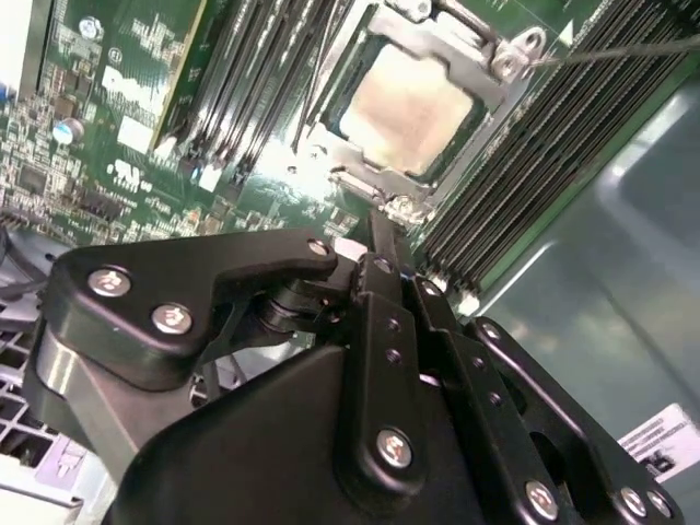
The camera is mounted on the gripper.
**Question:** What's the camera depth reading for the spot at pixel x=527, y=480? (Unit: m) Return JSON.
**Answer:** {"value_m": 0.068}

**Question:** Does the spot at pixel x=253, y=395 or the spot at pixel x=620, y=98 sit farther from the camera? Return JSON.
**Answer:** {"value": "spot at pixel x=620, y=98"}

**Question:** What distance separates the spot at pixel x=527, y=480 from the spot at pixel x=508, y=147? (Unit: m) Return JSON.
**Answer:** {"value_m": 0.153}

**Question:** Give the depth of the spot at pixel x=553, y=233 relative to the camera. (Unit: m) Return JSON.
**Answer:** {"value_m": 0.209}

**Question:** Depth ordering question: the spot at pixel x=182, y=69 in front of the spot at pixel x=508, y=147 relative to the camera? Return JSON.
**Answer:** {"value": true}

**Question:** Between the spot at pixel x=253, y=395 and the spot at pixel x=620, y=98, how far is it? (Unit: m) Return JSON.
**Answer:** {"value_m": 0.191}

